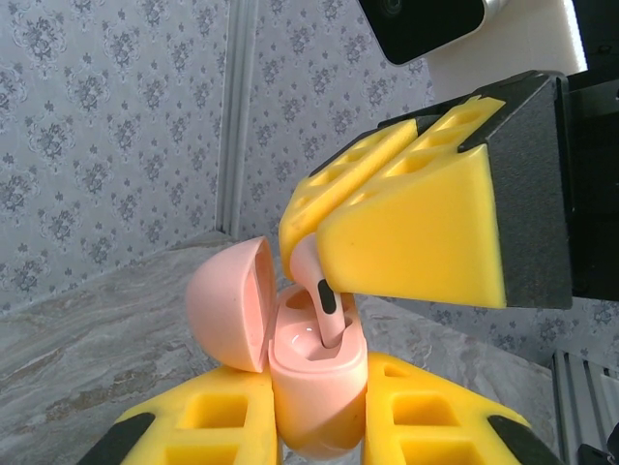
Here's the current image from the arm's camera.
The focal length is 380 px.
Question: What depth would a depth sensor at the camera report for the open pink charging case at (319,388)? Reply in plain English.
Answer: In this image, the depth of the open pink charging case at (319,388) is roughly 69 mm.

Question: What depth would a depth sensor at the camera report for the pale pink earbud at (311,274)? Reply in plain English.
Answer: In this image, the depth of the pale pink earbud at (311,274) is roughly 85 mm.

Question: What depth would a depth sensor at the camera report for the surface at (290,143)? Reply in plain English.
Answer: In this image, the depth of the surface at (290,143) is roughly 798 mm.

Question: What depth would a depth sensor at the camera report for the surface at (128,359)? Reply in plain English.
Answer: In this image, the depth of the surface at (128,359) is roughly 487 mm.

